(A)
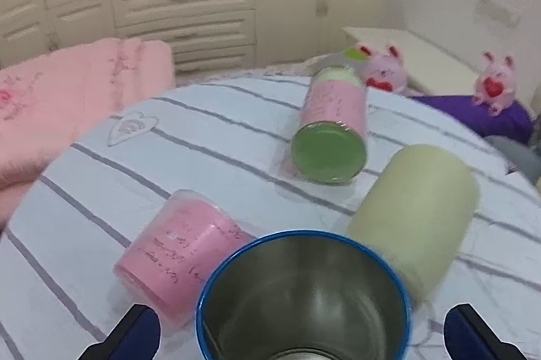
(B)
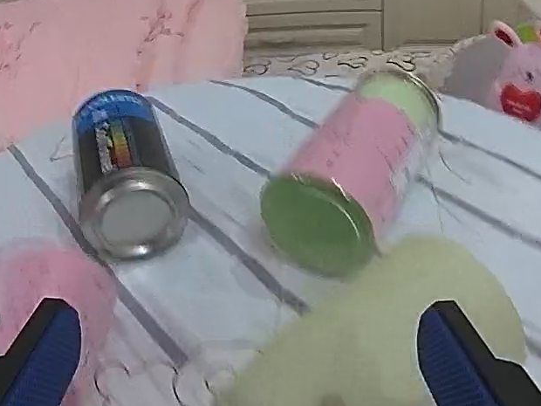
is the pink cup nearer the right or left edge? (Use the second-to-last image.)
left
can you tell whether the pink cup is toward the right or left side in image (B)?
left
